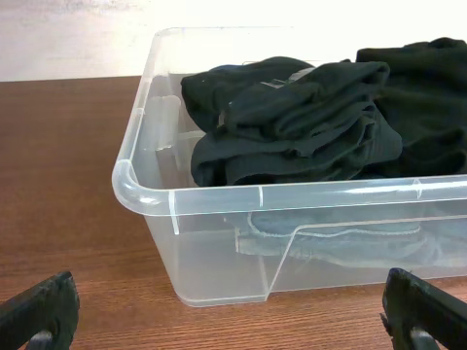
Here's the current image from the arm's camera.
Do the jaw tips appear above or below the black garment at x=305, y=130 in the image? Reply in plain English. In the image, the jaw tips are below the black garment at x=305, y=130.
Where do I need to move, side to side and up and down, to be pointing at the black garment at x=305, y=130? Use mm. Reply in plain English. 43 millimetres to the right and 13 millimetres up, then it's aligned.
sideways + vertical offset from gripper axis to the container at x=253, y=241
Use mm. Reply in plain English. To center the container at x=253, y=241 on the tool axis, the gripper moves 12 millimetres to the right and 45 millimetres down.
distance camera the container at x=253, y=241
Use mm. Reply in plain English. Roughly 187 millimetres from the viewpoint.
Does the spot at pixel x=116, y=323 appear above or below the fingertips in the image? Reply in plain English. In the image, the spot at pixel x=116, y=323 is below the fingertips.
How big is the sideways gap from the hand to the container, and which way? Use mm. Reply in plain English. Should be 12 millimetres to the right.
